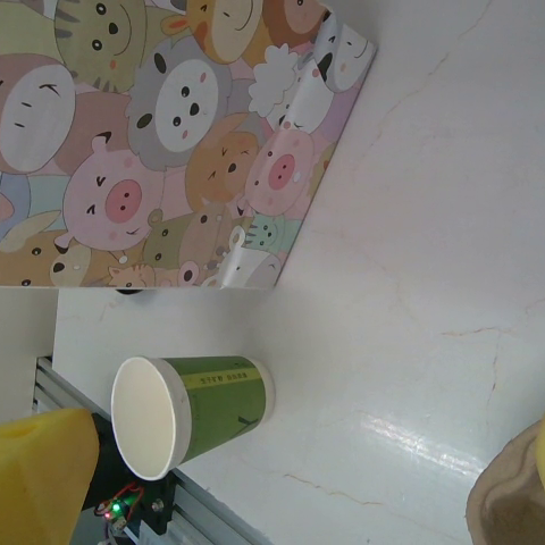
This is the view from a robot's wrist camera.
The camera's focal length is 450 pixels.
(1) To line up sideways with the brown pulp cup carrier, should the gripper move to the left or to the right?
Solution: Right.
(2) Is the lidless green cup left of the robot's gripper in this frame? Write 1 for yes and 0 for no.
Solution: 1
(3) For the brown pulp cup carrier to end up at the cartoon-printed paper gift bag @ (139, 144), does it shift right or left?
Solution: Left.
(4) Moving the brown pulp cup carrier toward the lidless green cup: up or down, as seen in the picture?
Solution: Up.
(5) Which way in the image should the gripper move, vertically, to back off from the cartoon-printed paper gift bag @ (139, 144)? Reply with up or down.
Solution: Down.
